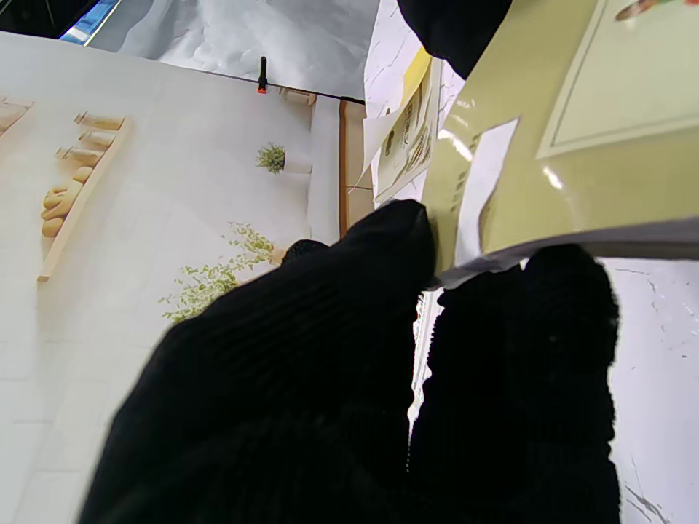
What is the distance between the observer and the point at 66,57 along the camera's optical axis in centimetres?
104.3

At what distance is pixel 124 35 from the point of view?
6.777ft

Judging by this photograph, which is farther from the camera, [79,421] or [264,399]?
[79,421]

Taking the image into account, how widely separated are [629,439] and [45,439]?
63.9 cm

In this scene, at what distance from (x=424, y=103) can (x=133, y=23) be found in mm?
2362

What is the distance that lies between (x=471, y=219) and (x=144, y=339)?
640 millimetres

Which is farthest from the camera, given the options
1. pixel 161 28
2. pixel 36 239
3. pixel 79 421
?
pixel 161 28

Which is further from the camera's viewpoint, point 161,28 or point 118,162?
point 161,28

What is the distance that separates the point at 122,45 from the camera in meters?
2.020

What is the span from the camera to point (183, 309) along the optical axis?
2.202 ft

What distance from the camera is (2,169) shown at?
0.790 metres

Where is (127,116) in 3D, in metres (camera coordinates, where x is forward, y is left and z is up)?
(0.960, 0.515, 0.337)

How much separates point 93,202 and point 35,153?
18.5 cm

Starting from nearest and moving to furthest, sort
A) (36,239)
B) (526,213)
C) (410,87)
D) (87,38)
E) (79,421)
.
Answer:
(526,213) < (410,87) < (79,421) < (36,239) < (87,38)

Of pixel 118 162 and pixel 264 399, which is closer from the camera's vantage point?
pixel 264 399

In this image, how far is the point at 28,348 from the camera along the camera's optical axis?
58.8 cm

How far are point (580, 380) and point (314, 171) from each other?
3.052 ft

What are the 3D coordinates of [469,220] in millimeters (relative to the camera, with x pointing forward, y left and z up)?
(105, -32, 11)

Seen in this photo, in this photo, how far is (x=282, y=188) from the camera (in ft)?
2.992

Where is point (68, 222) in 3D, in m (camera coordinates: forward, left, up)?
(0.740, 0.502, 0.070)

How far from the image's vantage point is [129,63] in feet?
3.549

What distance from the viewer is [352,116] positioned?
1.108m

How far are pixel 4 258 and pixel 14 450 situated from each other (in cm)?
32.7
